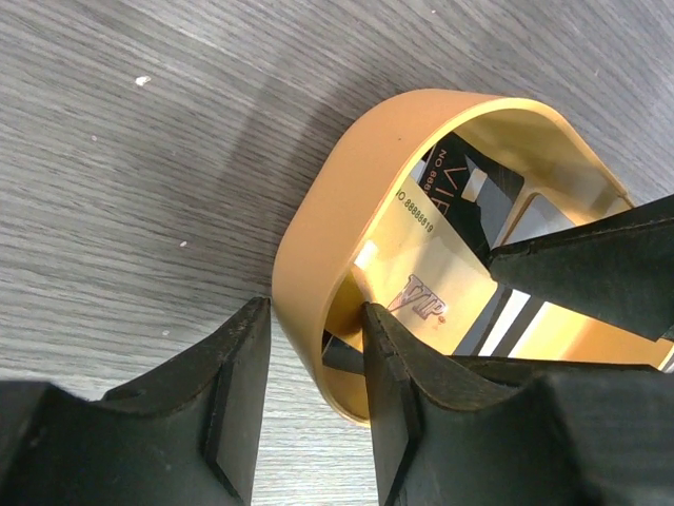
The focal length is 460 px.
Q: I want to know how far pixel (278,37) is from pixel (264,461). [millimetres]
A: 155 mm
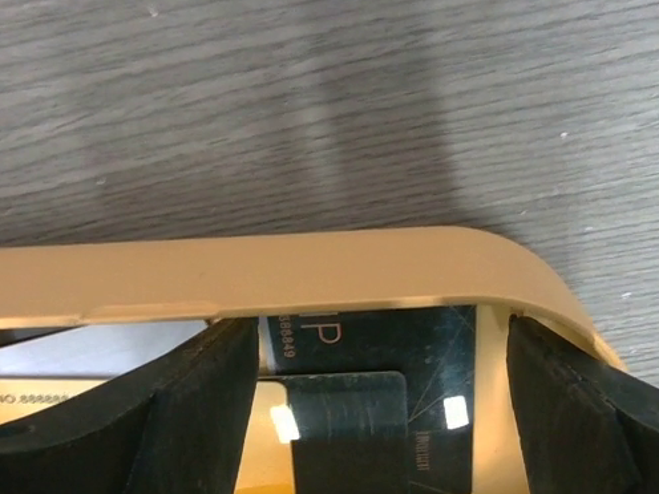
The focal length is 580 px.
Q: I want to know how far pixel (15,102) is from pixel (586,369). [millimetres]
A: 136 mm
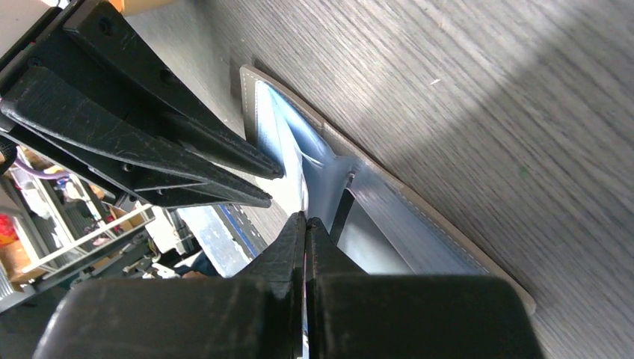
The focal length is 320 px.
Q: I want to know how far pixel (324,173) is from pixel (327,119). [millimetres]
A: 25 mm
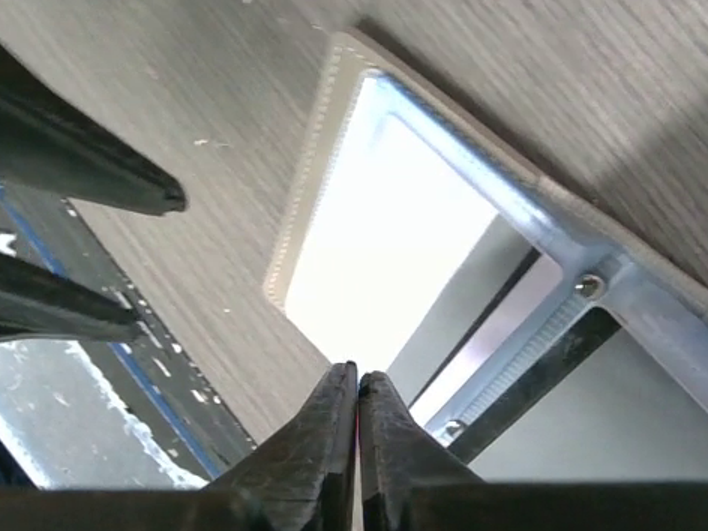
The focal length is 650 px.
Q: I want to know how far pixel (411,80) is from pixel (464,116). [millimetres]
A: 14 mm
